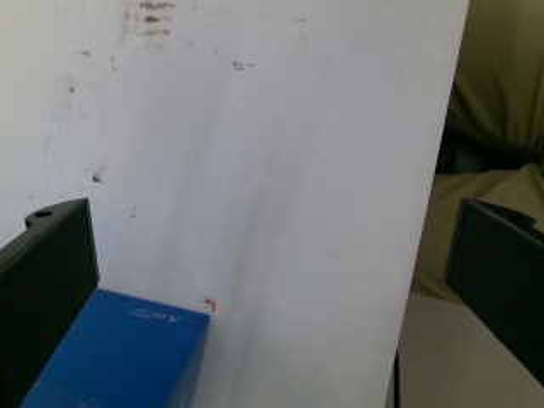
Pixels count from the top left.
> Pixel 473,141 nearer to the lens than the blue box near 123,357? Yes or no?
No
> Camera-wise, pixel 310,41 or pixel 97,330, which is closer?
Pixel 97,330
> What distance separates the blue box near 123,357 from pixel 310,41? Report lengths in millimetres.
256 mm
